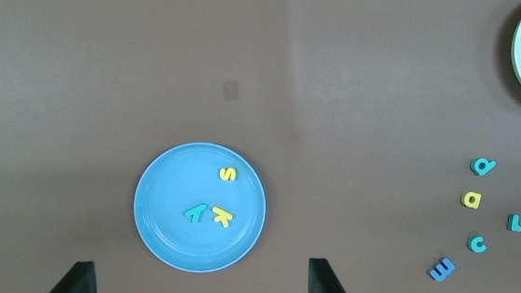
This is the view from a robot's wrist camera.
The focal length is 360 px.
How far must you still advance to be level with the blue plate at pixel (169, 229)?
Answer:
Approx. 38.6 centimetres.
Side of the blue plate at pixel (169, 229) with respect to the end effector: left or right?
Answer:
Left.
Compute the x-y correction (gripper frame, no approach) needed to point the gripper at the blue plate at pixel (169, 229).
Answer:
Left: 7.9 centimetres, down: 12.5 centimetres.
